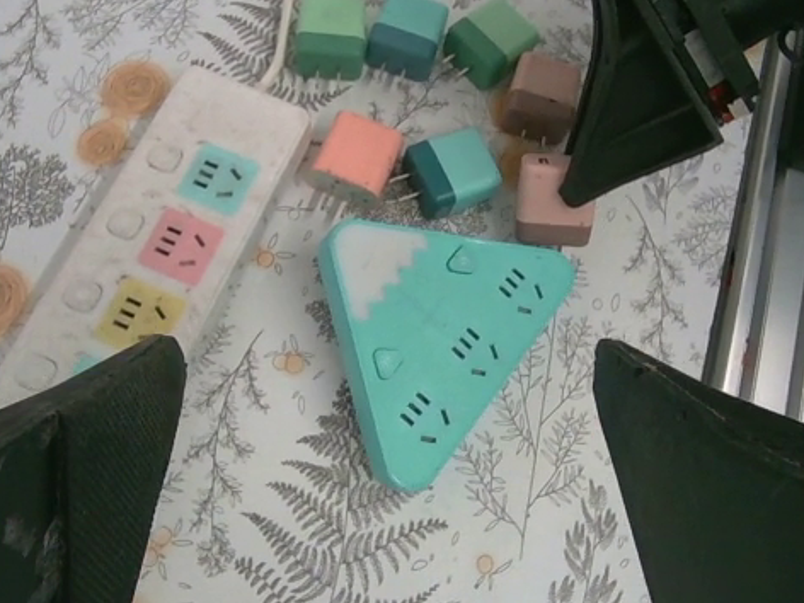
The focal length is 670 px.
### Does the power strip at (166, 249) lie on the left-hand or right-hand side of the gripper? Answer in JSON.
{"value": "left"}

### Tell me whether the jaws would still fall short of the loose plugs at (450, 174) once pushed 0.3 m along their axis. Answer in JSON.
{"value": false}

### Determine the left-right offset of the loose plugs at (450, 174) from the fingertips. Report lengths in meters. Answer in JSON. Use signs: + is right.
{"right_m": 0.036}

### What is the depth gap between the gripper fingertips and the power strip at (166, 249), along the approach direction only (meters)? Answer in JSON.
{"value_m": 0.142}

